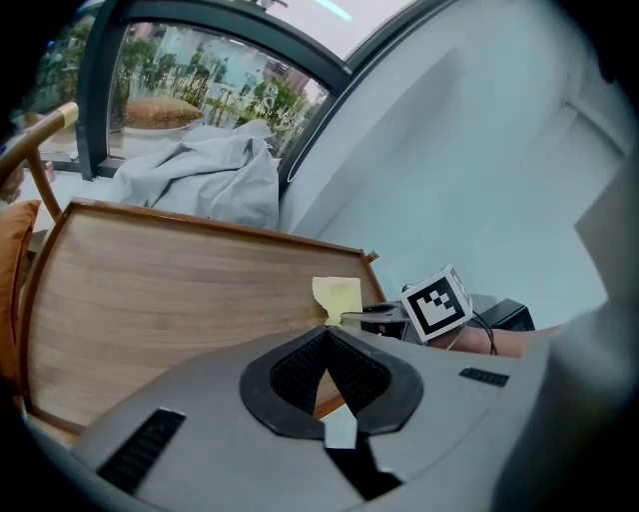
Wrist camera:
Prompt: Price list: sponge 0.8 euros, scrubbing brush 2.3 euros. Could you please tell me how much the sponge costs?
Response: The sponge costs 0.8 euros.

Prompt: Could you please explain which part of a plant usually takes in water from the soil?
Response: The roots usually take in water from the soil.

Prompt: Which is closer to where the photo was taken from, the spot at pixel (205,338) or the spot at pixel (223,266)?
Response: the spot at pixel (205,338)

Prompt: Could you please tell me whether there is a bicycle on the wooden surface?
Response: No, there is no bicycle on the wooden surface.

Prompt: How far does the cloth @ (338,295) lie from the point of view of this shot?
Response: 25.7 cm

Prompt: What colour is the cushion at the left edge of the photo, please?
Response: Orange-brown

Prompt: Tell me the distance from the camera to the spot at pixel (416,350).
Response: 6.5 cm

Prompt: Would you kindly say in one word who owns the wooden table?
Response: Unknown

